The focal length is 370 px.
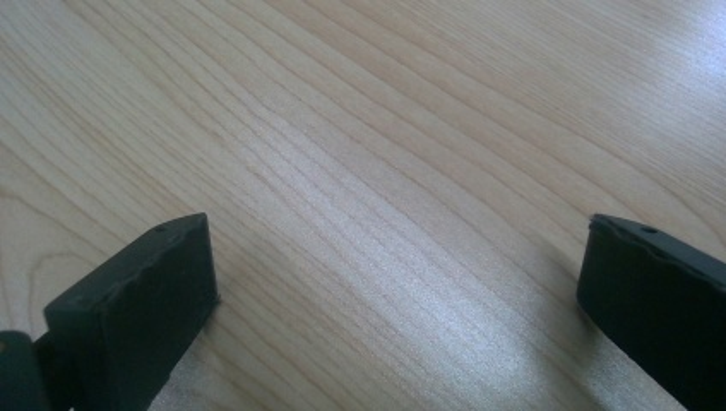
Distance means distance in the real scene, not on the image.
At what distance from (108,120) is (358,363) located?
11.1cm

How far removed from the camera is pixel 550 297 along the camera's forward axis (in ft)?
0.316

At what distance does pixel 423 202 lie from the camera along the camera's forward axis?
0.355 feet

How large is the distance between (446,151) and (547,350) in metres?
0.061

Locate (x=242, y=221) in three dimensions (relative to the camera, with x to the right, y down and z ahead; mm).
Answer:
(-34, 5, 106)

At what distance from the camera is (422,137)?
11.8cm

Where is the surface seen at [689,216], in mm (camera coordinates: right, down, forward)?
(94, 3, 106)

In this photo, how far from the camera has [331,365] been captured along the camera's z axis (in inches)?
3.53

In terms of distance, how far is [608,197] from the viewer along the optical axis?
0.357ft

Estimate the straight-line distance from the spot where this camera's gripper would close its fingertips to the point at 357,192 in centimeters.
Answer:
1.5

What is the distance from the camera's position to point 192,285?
73 millimetres

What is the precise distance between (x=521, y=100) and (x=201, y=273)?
0.111 metres

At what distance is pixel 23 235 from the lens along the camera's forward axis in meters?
0.104

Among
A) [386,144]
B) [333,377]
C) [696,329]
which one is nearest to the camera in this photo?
[696,329]

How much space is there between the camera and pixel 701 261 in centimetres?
6.3

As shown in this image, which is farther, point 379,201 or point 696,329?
point 379,201

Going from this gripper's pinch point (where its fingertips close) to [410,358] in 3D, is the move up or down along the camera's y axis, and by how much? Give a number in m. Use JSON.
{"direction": "down", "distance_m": 0.031}

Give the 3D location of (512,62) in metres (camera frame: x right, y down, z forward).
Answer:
(0.054, -0.051, 0.133)

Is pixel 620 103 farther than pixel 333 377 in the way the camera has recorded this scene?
Yes

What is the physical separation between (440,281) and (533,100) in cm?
7.2

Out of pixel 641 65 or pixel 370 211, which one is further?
pixel 641 65

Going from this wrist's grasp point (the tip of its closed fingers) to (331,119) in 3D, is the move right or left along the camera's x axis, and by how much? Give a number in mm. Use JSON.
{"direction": "left", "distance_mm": 19}

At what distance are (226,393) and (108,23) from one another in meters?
0.143

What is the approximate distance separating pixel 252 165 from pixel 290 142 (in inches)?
0.54

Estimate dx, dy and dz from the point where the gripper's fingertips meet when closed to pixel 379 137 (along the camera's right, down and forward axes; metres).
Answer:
(-0.003, -0.028, 0.006)

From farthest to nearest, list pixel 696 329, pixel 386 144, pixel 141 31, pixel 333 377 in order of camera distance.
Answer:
pixel 141 31
pixel 386 144
pixel 333 377
pixel 696 329

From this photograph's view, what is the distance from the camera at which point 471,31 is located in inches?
5.52
